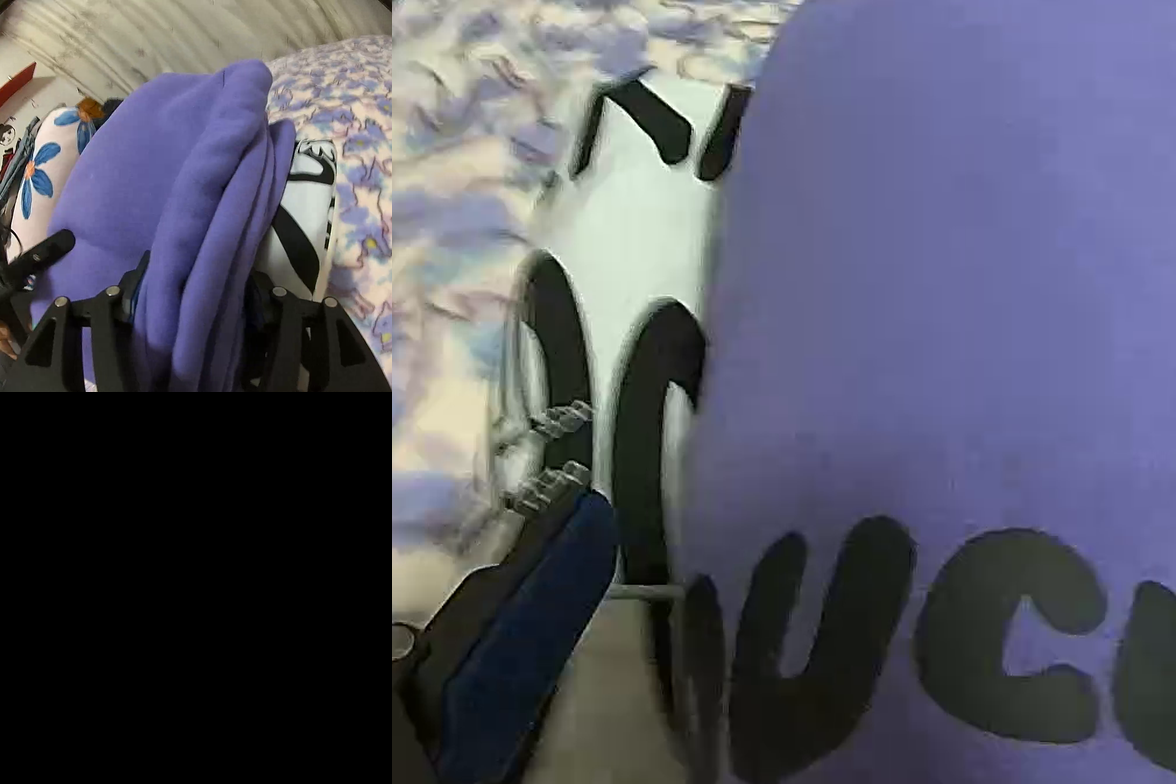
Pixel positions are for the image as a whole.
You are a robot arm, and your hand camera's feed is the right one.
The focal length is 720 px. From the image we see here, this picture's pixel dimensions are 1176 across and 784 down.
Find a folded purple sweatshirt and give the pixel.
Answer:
(1026, 259)

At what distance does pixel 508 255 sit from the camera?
33.3cm

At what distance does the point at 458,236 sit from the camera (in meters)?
0.334

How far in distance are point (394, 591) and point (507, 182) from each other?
0.219 meters

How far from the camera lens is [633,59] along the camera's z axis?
416mm

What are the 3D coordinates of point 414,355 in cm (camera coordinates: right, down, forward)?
(-17.0, -1.1, 29.7)

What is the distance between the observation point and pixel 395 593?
0.247 m

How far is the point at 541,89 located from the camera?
1.307ft

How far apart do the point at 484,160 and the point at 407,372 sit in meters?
0.137

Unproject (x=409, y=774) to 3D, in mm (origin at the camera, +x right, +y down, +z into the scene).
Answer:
(-39, 39, 57)

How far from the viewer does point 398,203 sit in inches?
13.29

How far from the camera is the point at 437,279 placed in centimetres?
31.9

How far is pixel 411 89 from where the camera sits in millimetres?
385
